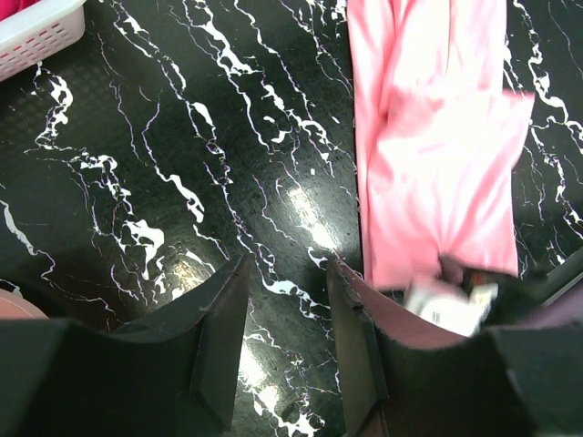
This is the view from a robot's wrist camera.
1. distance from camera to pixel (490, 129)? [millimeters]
approximately 384 mm
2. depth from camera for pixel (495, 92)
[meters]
approximately 0.383 m
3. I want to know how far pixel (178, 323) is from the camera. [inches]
approximately 3.1 in
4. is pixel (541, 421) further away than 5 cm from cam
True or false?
false
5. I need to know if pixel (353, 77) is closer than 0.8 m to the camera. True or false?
true
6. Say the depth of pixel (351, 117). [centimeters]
approximately 37.1 cm
